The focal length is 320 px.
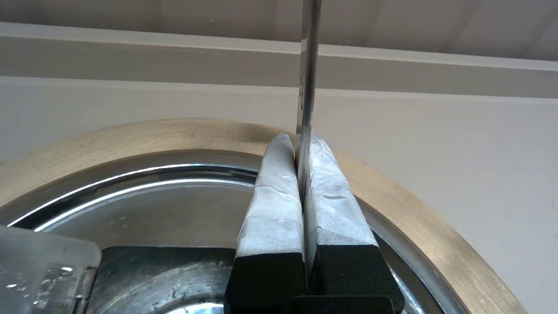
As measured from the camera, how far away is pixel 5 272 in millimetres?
110

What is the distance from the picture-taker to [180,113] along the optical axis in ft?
0.698

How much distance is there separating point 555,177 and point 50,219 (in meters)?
0.315

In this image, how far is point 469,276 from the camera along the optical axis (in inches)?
6.29

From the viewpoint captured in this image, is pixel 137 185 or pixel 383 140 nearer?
pixel 137 185

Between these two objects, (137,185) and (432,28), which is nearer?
(137,185)

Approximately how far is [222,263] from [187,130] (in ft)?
0.282

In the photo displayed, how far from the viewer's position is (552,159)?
0.239 meters

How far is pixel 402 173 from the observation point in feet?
0.692

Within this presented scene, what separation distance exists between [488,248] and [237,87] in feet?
0.627

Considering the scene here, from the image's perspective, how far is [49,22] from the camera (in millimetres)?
208

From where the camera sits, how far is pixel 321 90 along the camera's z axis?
0.819 feet

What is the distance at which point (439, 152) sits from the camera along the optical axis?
227 millimetres

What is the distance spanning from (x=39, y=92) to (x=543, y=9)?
0.381m

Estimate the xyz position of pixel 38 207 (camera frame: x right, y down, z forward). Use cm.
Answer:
(-11.4, 2.4, 14.3)

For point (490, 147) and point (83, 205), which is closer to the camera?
point (83, 205)

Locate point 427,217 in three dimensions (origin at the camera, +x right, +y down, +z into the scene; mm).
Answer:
(84, 34, 181)

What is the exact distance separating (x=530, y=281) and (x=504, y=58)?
186 mm

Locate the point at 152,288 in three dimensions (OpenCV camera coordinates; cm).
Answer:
(-5.5, 5.7, 13.2)

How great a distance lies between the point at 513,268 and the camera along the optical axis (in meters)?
0.176

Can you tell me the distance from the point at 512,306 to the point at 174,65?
23.8 cm
